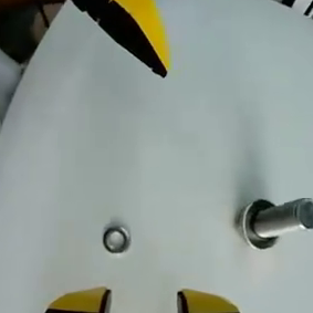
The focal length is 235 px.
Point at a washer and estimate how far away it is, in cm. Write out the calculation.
Pixel: (116, 241)
Edge pixels: (116, 225), (116, 253)
Span in the image = 253 - 225 = 28 px
True span: about 2.0 cm
Distance = focal length * true span / span in the image = 235 * 2.0 / 28 = 16.8 cm
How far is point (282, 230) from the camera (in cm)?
11.3
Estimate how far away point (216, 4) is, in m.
0.229
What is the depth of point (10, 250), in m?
0.156
